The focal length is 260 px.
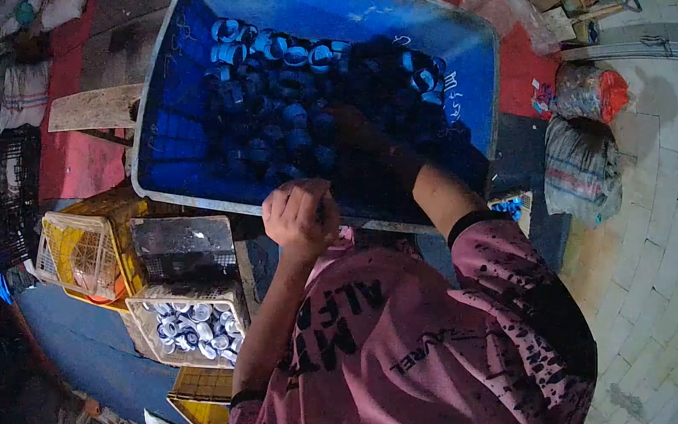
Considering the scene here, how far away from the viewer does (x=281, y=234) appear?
0.35 meters

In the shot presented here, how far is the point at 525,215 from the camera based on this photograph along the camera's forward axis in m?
1.36

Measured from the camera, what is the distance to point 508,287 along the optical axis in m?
0.20

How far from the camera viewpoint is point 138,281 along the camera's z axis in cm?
84.3

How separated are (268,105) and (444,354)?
55.1 centimetres

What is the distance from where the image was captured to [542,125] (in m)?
1.32

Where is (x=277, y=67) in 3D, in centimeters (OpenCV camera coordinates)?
(-14.6, -33.6, 53.3)

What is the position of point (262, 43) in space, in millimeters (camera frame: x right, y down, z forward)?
(-184, -394, 507)

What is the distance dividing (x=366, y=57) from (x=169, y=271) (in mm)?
1007

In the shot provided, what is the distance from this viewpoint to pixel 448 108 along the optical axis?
0.54 metres

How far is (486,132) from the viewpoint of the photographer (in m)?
0.41

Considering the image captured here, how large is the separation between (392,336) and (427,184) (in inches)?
9.14

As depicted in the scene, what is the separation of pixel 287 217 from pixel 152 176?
0.33 metres

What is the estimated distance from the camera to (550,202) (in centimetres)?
135.4

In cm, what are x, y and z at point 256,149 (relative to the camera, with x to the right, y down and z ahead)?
(-17.8, -13.5, 53.7)

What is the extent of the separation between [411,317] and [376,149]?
397 mm

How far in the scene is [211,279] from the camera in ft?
2.90
